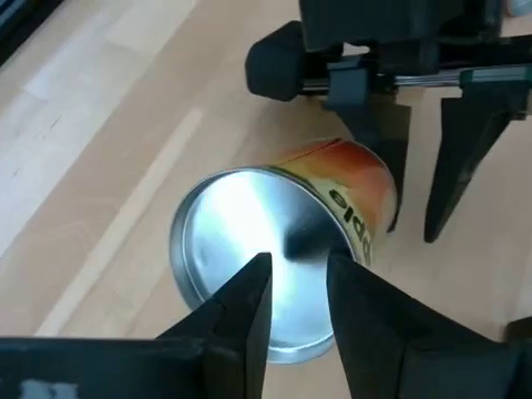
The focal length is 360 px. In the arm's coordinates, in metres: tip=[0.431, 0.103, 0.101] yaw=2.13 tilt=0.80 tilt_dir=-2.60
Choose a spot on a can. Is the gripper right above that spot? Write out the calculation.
Can: at (302, 205)
Going straight down, the gripper lands at: (293, 278)
Offset right in the image ≈ 0.003 m
Offset up in the image ≈ 0.022 m
Image right, in the arm's axes = (cos(yaw), sin(yaw)) = (cos(2.13), sin(2.13)) = (-0.531, 0.848)
Image up, in the arm's axes = (-sin(yaw), cos(yaw)) = (-0.848, -0.531)
Move = offset right · image right + offset up · image up = 0.003 · (-0.531, 0.848) + 0.022 · (-0.848, -0.531) = (-0.020, -0.009) m
New position = tip + move = (0.431, 0.103) + (-0.020, -0.009) = (0.411, 0.094) m
Distance to move = √((-0.020)² + (-0.009)²) = 0.022 m
Lined up (within 0.02 m)? 0.022 ≥ 0.02, so no
